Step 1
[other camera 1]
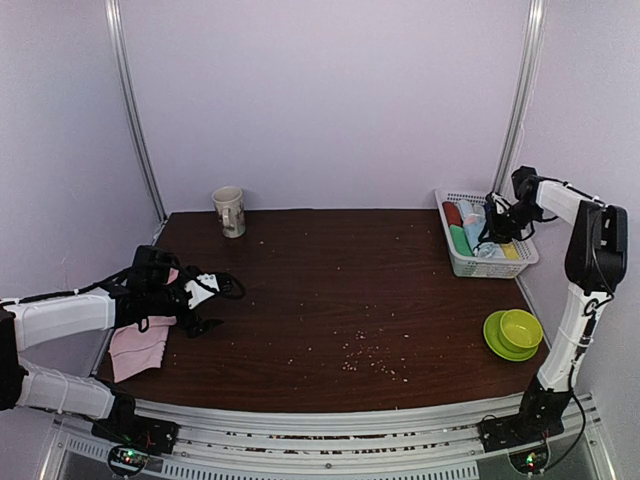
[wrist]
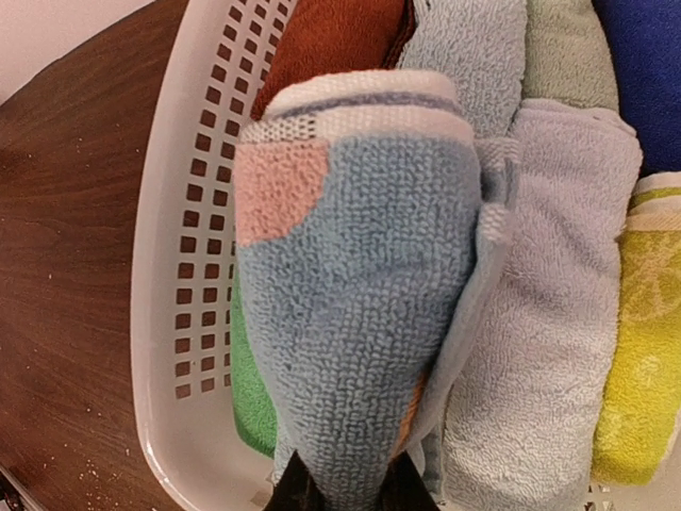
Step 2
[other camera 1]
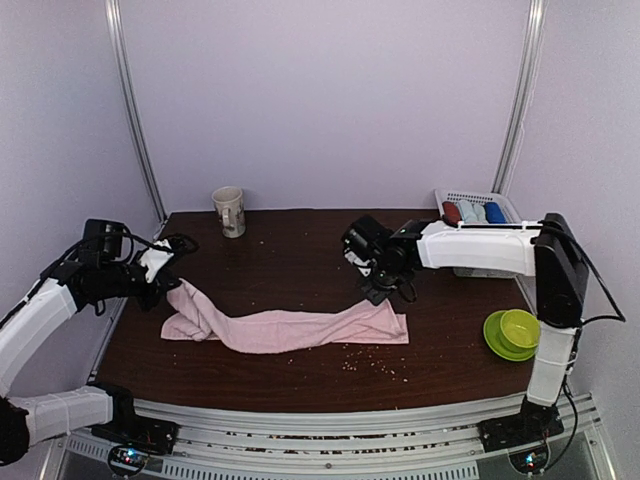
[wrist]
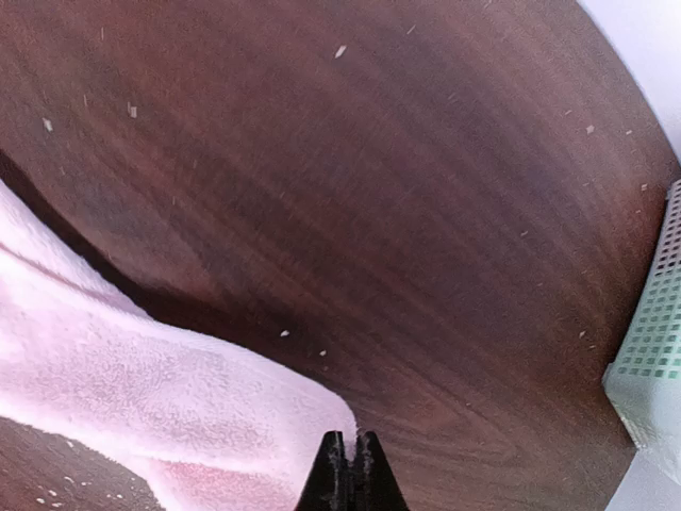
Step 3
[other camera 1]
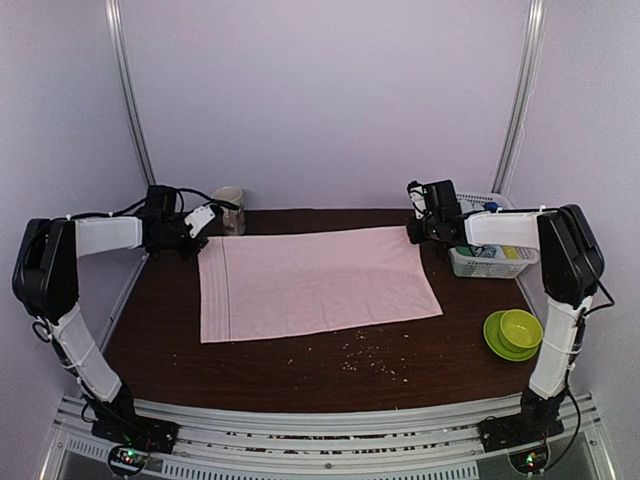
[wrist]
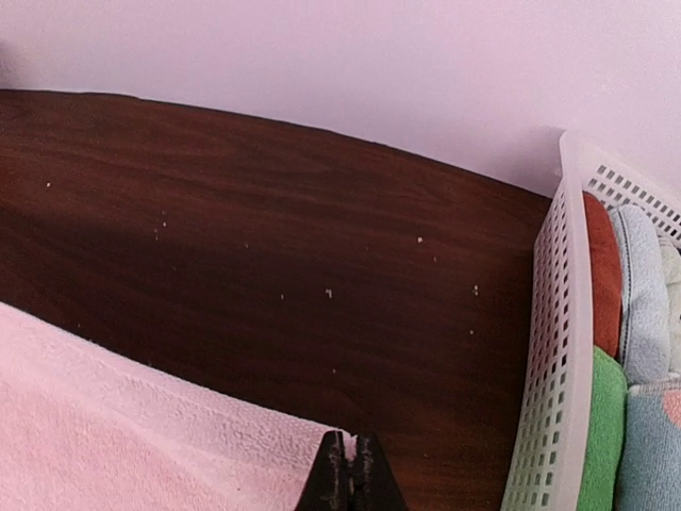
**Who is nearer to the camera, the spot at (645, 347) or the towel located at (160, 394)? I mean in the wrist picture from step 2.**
towel located at (160, 394)

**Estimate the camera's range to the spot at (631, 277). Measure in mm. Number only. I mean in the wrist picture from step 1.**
113

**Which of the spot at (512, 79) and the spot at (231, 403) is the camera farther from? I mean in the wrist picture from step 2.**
spot at (512, 79)

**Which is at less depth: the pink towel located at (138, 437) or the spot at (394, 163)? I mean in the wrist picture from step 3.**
pink towel located at (138, 437)

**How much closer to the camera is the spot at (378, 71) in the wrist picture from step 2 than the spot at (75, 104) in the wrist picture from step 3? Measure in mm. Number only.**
124

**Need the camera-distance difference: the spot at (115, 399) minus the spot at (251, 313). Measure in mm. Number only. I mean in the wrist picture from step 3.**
-79

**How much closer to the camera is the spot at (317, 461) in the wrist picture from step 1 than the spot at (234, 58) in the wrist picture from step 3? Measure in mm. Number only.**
207

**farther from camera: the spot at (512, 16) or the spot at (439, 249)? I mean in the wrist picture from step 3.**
spot at (439, 249)

